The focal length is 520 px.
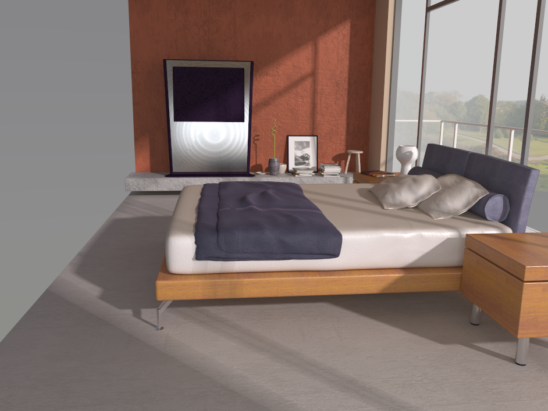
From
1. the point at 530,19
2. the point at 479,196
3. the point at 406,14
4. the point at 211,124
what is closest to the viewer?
the point at 479,196

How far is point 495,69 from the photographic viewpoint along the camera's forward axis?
448cm

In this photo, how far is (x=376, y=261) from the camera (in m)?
3.23

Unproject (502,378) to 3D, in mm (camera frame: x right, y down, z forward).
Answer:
(1150, 871, 2586)

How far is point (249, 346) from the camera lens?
2899mm

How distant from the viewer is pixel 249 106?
713 cm

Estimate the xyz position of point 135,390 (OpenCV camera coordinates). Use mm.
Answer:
(-657, 877, 2454)

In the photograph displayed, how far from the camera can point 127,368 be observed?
2647 millimetres

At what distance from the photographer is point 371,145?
305 inches

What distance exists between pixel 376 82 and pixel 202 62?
251cm

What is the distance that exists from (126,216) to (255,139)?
2464mm

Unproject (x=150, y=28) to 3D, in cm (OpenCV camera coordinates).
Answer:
(-171, -246, 717)

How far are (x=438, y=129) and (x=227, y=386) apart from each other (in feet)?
74.5

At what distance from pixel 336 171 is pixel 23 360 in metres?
5.27

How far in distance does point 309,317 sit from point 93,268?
191 centimetres

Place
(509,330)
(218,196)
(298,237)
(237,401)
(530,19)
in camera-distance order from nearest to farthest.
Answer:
1. (237,401)
2. (509,330)
3. (298,237)
4. (218,196)
5. (530,19)

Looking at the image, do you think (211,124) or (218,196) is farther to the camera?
(211,124)

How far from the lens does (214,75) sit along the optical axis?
23.0ft

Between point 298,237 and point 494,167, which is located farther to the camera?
point 494,167

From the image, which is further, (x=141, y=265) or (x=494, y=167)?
(x=141, y=265)

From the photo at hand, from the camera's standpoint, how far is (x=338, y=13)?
7.41 meters

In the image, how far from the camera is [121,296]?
359 cm

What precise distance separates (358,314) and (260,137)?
4.71 metres
